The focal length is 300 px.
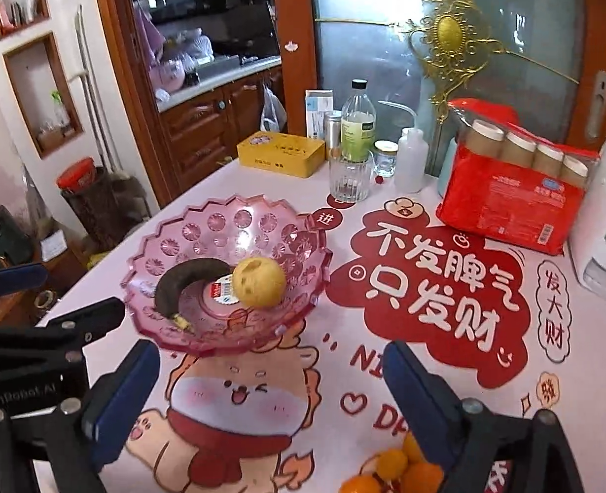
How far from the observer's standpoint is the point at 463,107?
1.294 ft

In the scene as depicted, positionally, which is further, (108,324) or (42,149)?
(42,149)

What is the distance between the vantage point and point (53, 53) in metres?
0.856

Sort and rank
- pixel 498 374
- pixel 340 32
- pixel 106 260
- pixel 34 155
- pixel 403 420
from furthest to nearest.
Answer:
pixel 34 155, pixel 340 32, pixel 106 260, pixel 498 374, pixel 403 420

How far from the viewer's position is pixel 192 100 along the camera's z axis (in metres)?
1.313

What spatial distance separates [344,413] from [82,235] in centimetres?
159.8

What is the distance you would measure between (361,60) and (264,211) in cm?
44.0

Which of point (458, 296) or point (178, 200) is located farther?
point (178, 200)

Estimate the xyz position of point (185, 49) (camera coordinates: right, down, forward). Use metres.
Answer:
(-0.600, -1.076, 1.287)

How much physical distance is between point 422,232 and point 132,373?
0.500 metres

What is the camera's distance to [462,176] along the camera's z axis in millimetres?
440

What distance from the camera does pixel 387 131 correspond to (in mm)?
659

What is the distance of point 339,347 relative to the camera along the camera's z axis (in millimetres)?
353

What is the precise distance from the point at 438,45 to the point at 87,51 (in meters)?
1.369

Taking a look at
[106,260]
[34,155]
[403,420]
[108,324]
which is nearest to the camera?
[108,324]

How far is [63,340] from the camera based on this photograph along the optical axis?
9.4 cm

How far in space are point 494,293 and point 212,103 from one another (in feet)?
5.080

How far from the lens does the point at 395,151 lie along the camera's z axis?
58.9 cm

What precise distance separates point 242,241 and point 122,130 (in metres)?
1.131

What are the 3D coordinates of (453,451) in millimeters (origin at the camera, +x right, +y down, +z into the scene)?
(45, 57, 63)

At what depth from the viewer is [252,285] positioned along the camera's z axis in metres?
0.354

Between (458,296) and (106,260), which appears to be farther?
(106,260)

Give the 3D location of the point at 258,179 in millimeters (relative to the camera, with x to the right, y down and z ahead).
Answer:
(-95, -145, 636)
